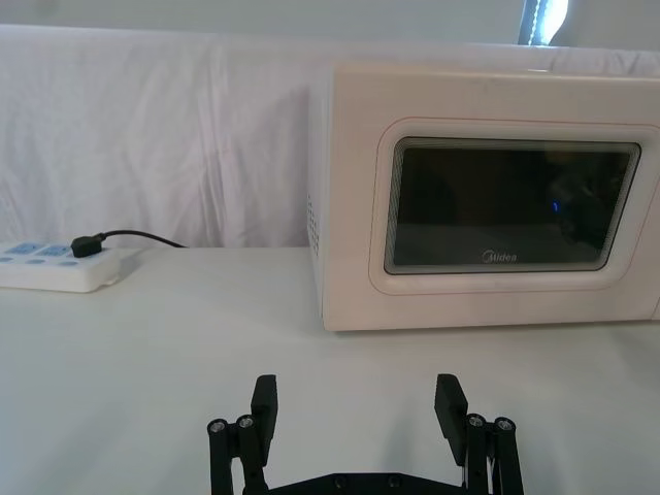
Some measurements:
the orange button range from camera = Can't see any orange button.
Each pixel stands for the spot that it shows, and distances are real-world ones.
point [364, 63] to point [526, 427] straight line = 11.7 inches.
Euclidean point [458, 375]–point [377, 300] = 3.8 inches.
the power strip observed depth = 18.5 inches.
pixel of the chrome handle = No chrome handle in view.
